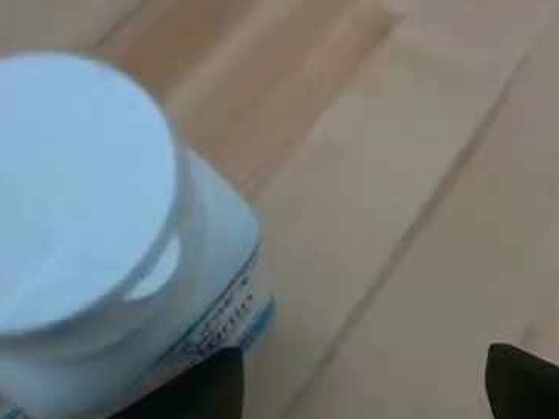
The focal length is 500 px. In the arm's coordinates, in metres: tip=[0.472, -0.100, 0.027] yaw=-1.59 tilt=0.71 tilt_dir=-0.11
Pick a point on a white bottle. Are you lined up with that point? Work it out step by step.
White bottle: at (54, 232)
Going straight down, the gripper lands at: (347, 390)
Offset right in the picture ≈ -0.046 m
Offset up in the picture ≈ 0.006 m
Picture right, in the arm's axes = (cos(yaw), sin(yaw)) = (cos(-1.59), sin(-1.59)) = (-0.019, -1.000)
Picture up, in the arm's axes = (-sin(yaw), cos(yaw)) = (1.000, -0.019)
Move = offset right × picture right + offset up × picture up = -0.046 × (-0.019, -1.000) + 0.006 × (1.000, -0.019) = (0.007, 0.046) m
Goal = tip + move = (0.472, -0.100) + (0.007, 0.046) = (0.479, -0.054) m
Length of the move = √(0.007² + 0.046²) = 0.047 m
Lined up (within 0.02 m)? 0.047 ≥ 0.02, so no
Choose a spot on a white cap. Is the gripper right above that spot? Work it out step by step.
White cap: at (16, 190)
Going straight down, the gripper lands at: (347, 390)
Offset right in the picture ≈ -0.051 m
Offset up in the picture ≈ 0.011 m
Picture right, in the arm's axes = (cos(yaw), sin(yaw)) = (cos(-1.59), sin(-1.59)) = (-0.019, -1.000)
Picture up, in the arm's axes = (-sin(yaw), cos(yaw)) = (1.000, -0.019)
Move = offset right × picture right + offset up × picture up = -0.051 × (-0.019, -1.000) + 0.011 × (1.000, -0.019) = (0.012, 0.051) m
Goal = tip + move = (0.472, -0.100) + (0.012, 0.051) = (0.484, -0.049) m
Length of the move = √(0.012² + 0.051²) = 0.052 m
Lined up (within 0.02 m)? 0.052 ≥ 0.02, so no
